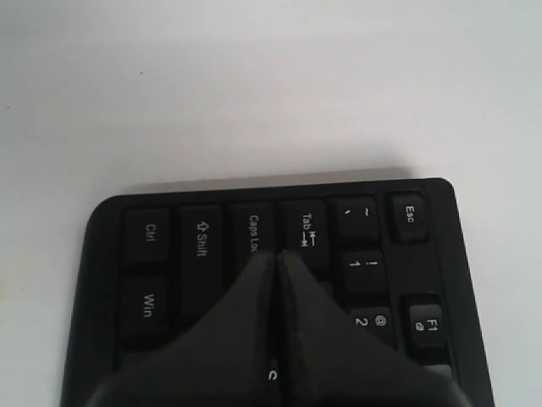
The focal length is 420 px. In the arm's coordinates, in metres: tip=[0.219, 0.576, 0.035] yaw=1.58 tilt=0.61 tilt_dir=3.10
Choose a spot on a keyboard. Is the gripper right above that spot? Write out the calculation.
Keyboard: pixel (381, 243)
Going straight down, the gripper lands at: (268, 301)
Gap right in the picture ≈ 0.039 m
Gap up in the picture ≈ 0.021 m
Picture right, in the arm's axes = (cos(yaw), sin(yaw)) = (cos(1.58), sin(1.58)) = (-0.009, 1.000)
Picture up, in the arm's axes = (-sin(yaw), cos(yaw)) = (-1.000, -0.009)
Move = gap right · picture right + gap up · picture up = 0.039 · (-0.009, 1.000) + 0.021 · (-1.000, -0.009) = (-0.021, 0.039) m
New position = tip + move = (0.219, 0.576) + (-0.021, 0.039) = (0.198, 0.615) m
Distance to move = √((-0.021)² + 0.039²) = 0.044 m
Lined up (within 0.02 m)? 0.044 ≥ 0.02, so no
